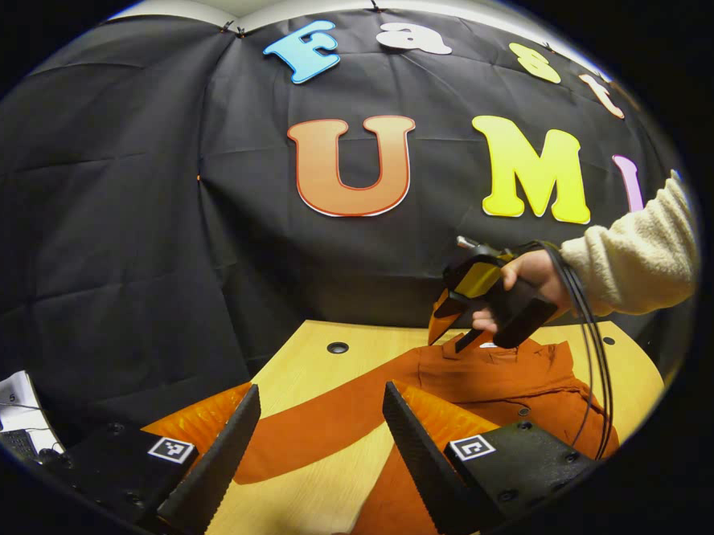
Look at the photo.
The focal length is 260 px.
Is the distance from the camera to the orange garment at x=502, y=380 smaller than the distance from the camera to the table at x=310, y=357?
yes
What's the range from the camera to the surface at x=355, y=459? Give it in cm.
25.2 cm
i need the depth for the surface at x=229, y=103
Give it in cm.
52.1 cm
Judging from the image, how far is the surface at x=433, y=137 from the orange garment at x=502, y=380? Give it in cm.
61.4 cm
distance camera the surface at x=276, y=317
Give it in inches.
28.9 in
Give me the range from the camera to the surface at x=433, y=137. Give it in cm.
52.1 cm
